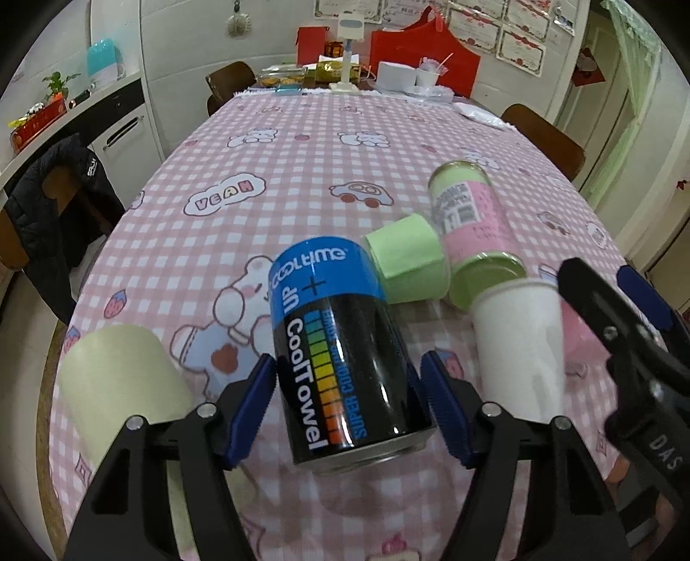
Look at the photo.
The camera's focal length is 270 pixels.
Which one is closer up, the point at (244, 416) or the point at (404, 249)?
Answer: point at (244, 416)
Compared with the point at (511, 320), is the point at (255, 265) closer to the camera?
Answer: No.
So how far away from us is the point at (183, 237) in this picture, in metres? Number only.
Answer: 0.219
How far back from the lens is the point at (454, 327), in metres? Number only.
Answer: 0.190
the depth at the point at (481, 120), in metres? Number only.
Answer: 0.532
